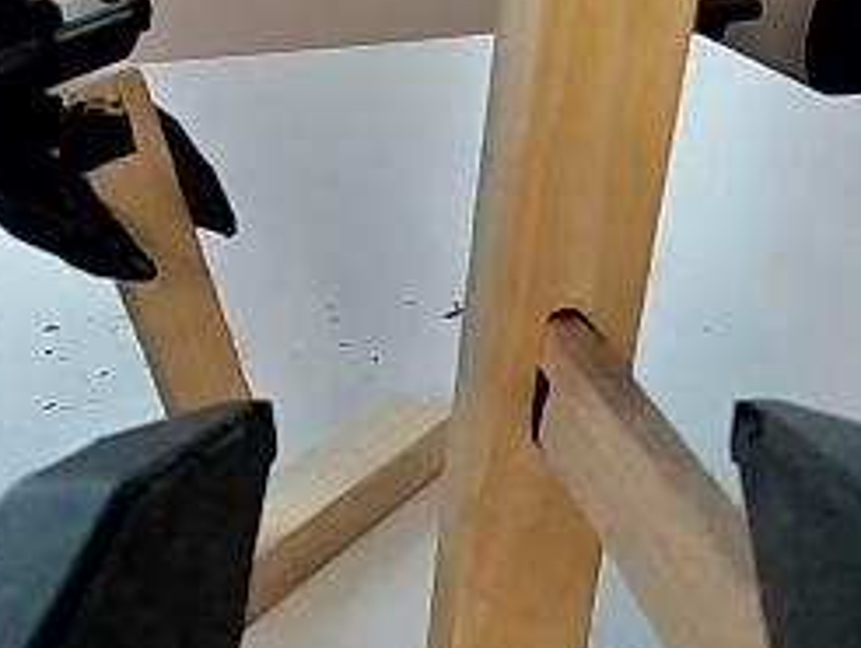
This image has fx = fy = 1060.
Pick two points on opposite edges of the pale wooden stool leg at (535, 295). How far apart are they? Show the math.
Actual size ~ 3.5 cm
Endpoints: (471, 286), (637, 311)
Size in the image = sqrt((637 - 471)**2 + (311 - 286)**2) = 168 px
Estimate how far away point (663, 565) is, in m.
0.177
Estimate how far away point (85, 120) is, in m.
0.297
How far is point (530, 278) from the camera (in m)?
0.213
